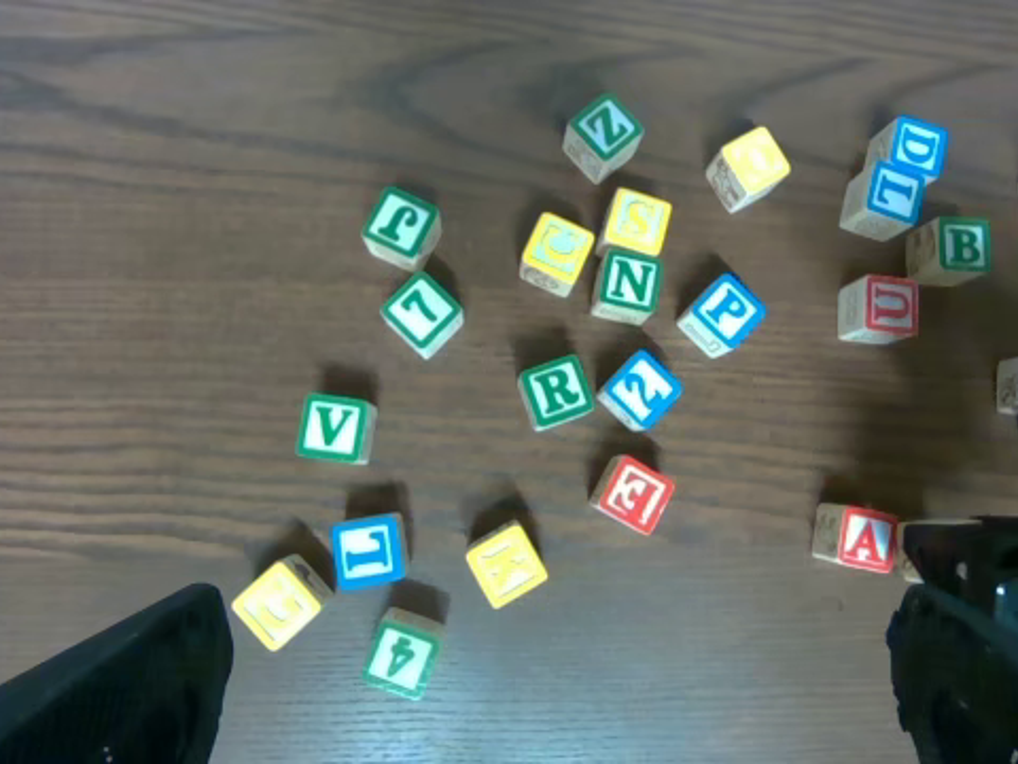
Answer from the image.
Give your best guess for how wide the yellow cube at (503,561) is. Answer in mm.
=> approximately 30 mm
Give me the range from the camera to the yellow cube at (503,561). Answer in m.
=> approximately 0.330 m
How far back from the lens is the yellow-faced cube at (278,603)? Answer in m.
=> approximately 0.317 m
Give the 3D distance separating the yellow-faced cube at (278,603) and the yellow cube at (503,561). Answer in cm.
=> approximately 10.5 cm
